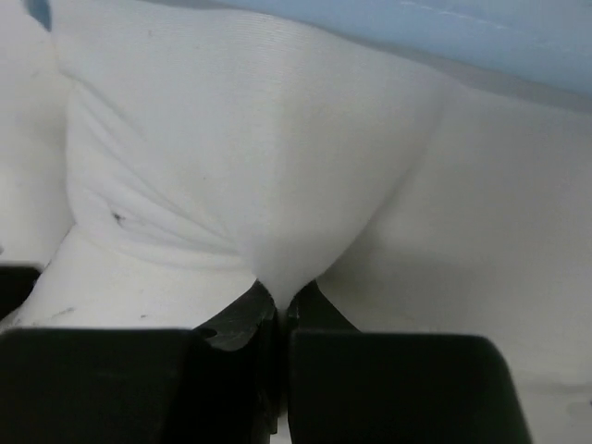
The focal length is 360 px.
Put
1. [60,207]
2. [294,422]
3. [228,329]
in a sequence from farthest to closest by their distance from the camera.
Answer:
[60,207]
[228,329]
[294,422]

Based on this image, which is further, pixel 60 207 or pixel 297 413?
pixel 60 207

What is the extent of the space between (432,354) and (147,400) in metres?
0.024

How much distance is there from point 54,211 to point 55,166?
40 mm

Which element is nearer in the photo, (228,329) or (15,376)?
(15,376)

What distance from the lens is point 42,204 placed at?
31.6cm

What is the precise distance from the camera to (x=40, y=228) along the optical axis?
1.051 ft

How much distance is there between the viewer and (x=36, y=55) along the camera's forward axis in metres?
0.288

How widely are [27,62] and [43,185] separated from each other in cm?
10.1

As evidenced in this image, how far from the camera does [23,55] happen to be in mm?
289

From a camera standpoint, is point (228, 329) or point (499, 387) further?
point (228, 329)

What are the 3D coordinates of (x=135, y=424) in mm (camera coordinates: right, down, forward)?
(-13, 16, 27)

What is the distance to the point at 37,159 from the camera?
1.008 feet

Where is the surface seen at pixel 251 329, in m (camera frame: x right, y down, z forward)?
(-0.010, 0.022, 0.074)

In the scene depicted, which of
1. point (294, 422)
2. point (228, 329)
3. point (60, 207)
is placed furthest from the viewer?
point (60, 207)

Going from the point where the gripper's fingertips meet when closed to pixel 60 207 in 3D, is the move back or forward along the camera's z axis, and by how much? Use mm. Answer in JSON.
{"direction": "forward", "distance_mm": 165}

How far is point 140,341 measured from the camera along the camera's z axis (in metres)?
0.032

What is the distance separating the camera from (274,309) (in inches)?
3.50

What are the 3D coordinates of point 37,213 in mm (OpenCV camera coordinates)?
(-234, -8, 318)

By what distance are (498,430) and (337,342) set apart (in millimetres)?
14

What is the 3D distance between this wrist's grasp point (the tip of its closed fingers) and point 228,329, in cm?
7.5

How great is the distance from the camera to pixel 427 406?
0.028 metres

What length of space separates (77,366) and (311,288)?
78 mm

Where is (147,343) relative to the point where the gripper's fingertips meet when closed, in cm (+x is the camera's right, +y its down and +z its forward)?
(-0.7, -0.8, -11.8)

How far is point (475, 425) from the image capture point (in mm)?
27

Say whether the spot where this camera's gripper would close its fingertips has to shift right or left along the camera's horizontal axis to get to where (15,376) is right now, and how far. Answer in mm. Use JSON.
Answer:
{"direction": "left", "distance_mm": 18}
